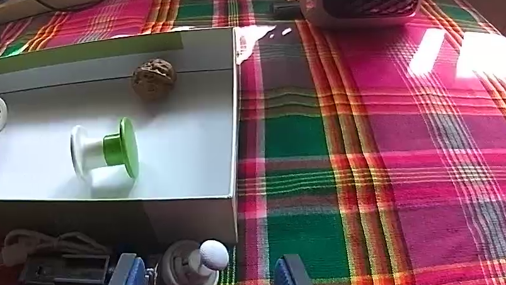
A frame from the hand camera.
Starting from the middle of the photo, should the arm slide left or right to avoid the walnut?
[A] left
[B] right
B
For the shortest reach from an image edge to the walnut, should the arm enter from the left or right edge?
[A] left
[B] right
A
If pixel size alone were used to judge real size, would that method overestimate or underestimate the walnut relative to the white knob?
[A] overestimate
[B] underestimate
B
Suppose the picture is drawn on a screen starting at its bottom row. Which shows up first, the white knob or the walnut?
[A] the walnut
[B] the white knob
B
